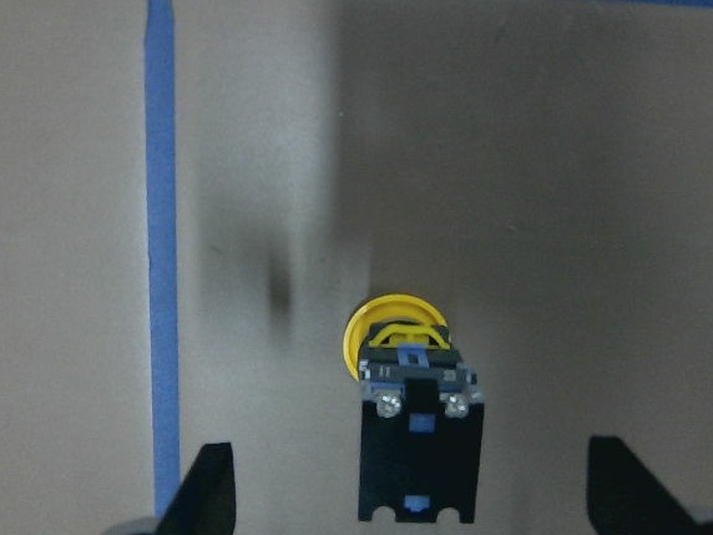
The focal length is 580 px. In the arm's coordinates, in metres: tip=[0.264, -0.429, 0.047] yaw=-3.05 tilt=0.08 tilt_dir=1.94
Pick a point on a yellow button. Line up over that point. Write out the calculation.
Yellow button: pixel (397, 333)
Spot straight below the gripper: (406, 452)
Gap right in the image: about 0.000 m
Gap up in the image: about 0.024 m
Image right, in the arm's axes = (cos(yaw), sin(yaw)) = (cos(-3.05), sin(-3.05)) = (-0.996, -0.091)
Image up, in the arm's axes = (-sin(yaw), cos(yaw)) = (0.091, -0.996)
Move = gap right * image right + gap up * image up = 0.000 * (-0.996, -0.091) + 0.024 * (0.091, -0.996) = (0.002, -0.024) m
New position = tip + move = (0.264, -0.429) + (0.002, -0.024) = (0.266, -0.453) m
Distance to move = sqrt(0.002^2 + (-0.024)^2) = 0.024 m
Lined up before the move (within 0.02 m)? 0.024 >= 0.02, so no
